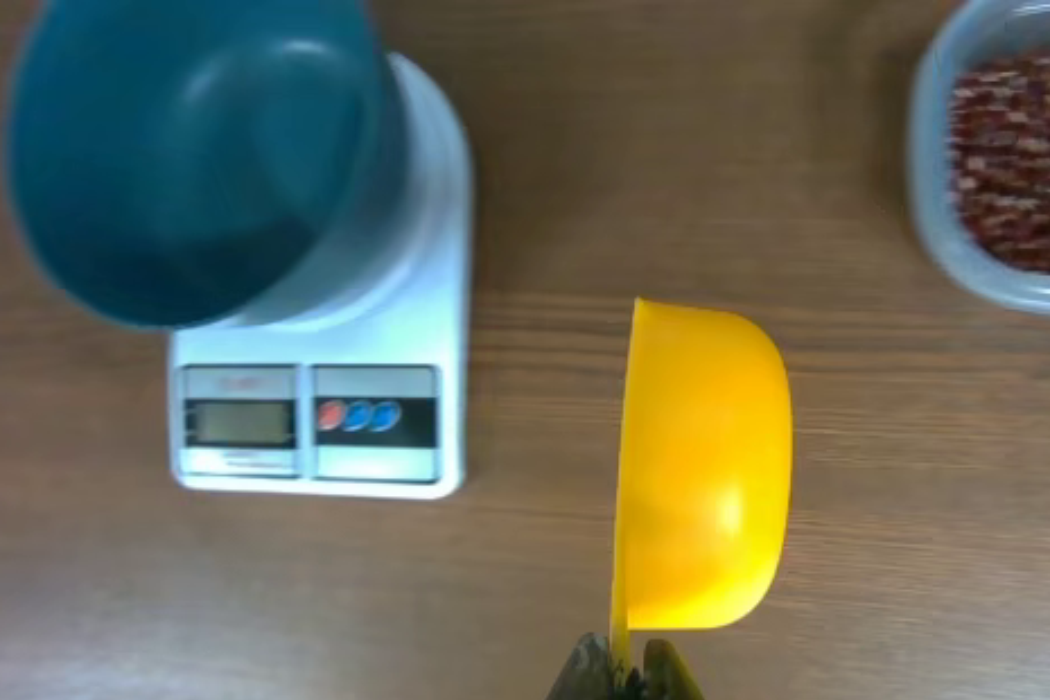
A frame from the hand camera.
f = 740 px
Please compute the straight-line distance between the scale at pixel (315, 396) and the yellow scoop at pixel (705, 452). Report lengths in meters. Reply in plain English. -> The real-world distance between the scale at pixel (315, 396) and the yellow scoop at pixel (705, 452) is approximately 0.302 meters.
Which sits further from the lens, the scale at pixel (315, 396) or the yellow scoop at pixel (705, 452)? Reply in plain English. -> As for the yellow scoop at pixel (705, 452) and the scale at pixel (315, 396), the farther away is the scale.
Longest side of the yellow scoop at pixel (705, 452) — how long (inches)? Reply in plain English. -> Taking its longest dimension, the yellow scoop at pixel (705, 452) measures about 1.8 inches.
